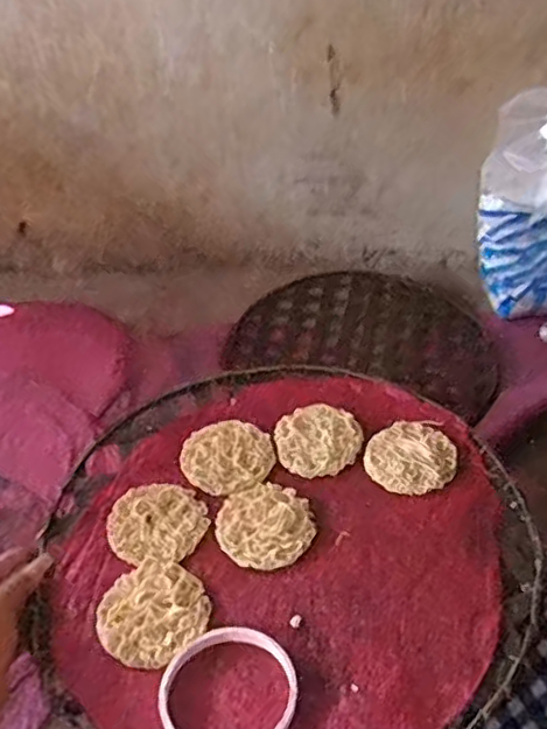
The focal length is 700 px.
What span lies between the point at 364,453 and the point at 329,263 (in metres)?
0.598

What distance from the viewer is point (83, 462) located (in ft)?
2.080

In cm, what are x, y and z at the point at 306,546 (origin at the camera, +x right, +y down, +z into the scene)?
(2.7, 14.3, 55.2)

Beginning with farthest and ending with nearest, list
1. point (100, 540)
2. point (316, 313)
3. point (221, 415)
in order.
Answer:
1. point (316, 313)
2. point (221, 415)
3. point (100, 540)

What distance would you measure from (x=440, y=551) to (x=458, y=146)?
68.2cm

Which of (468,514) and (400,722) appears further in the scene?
(468,514)

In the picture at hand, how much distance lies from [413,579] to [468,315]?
0.655 m

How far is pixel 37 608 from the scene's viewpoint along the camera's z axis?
530mm

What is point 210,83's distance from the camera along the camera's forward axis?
1.004m

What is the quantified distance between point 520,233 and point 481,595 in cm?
63.4

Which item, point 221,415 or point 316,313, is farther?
point 316,313

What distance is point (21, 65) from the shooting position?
1.018 meters

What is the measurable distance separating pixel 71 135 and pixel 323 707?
893mm

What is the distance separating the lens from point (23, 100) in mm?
1050

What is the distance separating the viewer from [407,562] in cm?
53.7

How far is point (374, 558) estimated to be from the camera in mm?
544

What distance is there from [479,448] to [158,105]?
708 mm

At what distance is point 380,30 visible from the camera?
0.911 metres

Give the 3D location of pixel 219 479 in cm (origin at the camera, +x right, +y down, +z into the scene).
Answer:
(-4.4, 9.8, 60.4)

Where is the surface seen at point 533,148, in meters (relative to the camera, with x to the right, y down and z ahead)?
(0.344, -0.285, 0.902)

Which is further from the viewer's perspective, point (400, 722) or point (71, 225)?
point (71, 225)

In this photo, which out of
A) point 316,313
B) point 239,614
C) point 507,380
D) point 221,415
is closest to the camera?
point 239,614

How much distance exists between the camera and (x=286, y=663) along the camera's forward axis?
484mm
